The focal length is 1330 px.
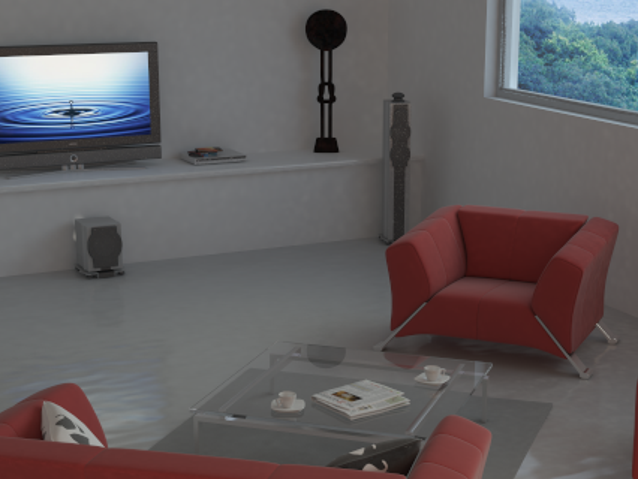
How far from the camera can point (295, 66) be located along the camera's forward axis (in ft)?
35.5

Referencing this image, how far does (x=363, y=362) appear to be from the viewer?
21.7 ft

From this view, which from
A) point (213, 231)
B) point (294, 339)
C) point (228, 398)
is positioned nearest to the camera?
point (228, 398)

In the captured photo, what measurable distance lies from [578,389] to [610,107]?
2406 mm

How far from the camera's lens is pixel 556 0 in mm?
9175

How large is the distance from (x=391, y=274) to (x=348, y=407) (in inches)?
71.9

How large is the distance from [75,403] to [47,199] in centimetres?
466

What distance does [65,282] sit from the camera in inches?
368

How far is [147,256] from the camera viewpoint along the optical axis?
9.93m

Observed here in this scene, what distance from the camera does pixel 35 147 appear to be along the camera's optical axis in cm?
977

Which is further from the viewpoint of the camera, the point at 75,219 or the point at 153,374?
the point at 75,219

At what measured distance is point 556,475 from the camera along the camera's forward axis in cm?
595

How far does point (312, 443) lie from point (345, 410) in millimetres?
523

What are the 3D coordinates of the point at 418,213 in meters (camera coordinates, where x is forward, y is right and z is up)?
(10.89, 0.82, 0.21)

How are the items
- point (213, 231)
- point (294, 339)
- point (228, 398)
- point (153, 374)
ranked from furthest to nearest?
point (213, 231)
point (294, 339)
point (153, 374)
point (228, 398)

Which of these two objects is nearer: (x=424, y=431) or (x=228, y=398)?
(x=424, y=431)

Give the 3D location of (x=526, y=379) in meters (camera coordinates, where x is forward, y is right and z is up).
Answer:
(7.26, 1.14, -0.77)

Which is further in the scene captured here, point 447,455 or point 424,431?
point 424,431

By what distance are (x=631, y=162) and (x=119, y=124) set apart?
3.85 m

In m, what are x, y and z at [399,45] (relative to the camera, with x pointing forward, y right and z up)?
(10.95, 0.66, 1.58)

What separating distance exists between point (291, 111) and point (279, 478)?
23.0 feet

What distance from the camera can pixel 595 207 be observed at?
8.76m

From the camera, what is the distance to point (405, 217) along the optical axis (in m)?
10.4
